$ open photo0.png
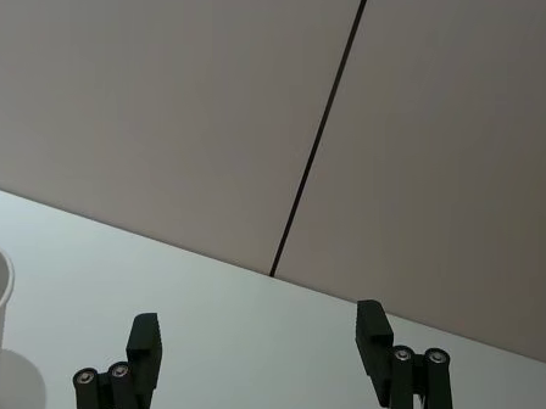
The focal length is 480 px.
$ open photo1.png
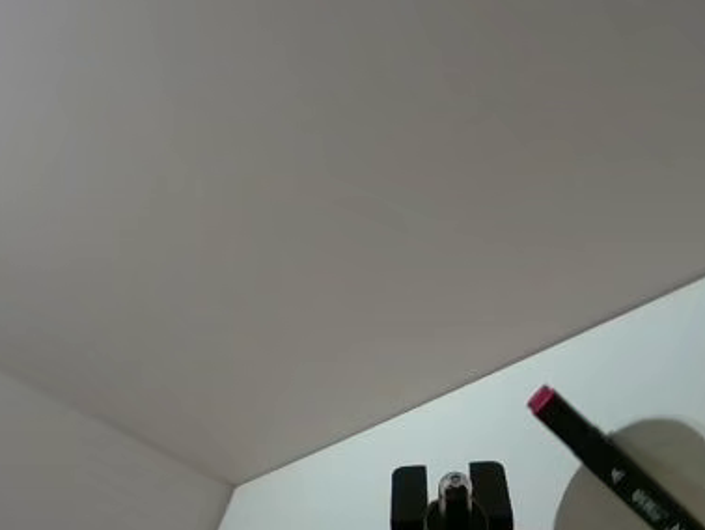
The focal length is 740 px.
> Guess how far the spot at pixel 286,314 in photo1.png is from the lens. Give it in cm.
69.4 cm
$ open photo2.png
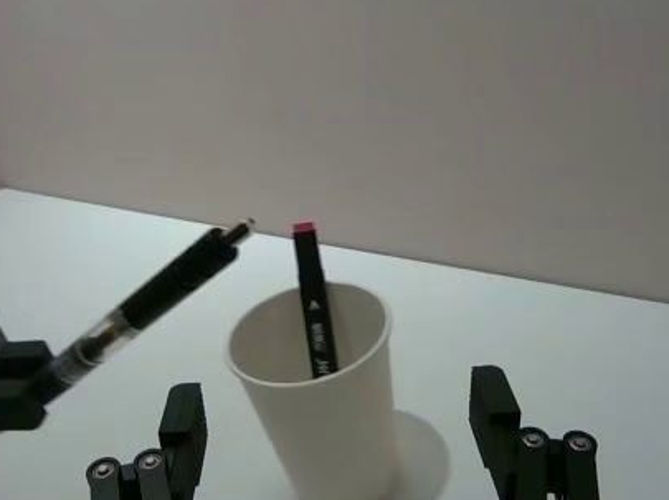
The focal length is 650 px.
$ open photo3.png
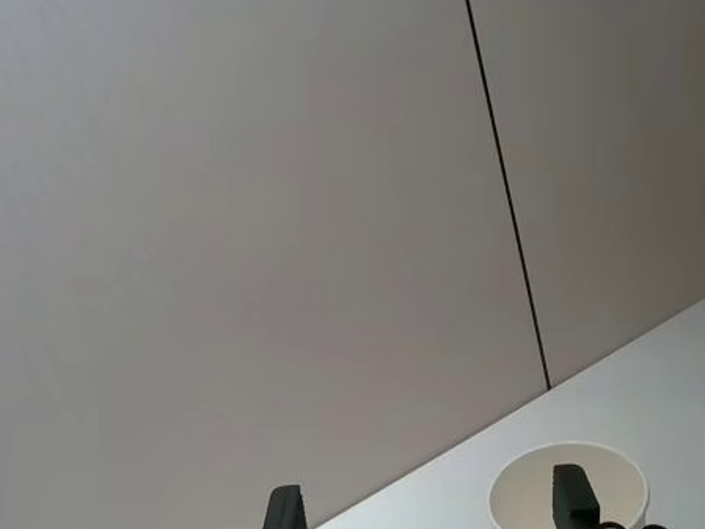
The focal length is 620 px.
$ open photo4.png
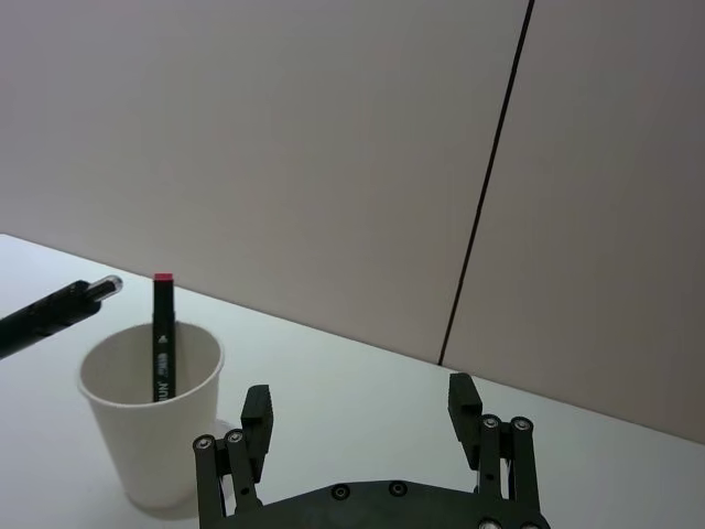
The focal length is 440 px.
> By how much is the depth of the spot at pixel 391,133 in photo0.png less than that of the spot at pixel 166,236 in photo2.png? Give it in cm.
32.2 cm
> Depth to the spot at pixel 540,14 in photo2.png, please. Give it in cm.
43.1 cm
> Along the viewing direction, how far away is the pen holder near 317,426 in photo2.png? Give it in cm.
32.8 cm
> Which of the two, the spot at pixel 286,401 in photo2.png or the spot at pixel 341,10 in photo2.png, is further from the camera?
the spot at pixel 341,10 in photo2.png
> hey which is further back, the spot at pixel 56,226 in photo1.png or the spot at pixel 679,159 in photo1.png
the spot at pixel 56,226 in photo1.png
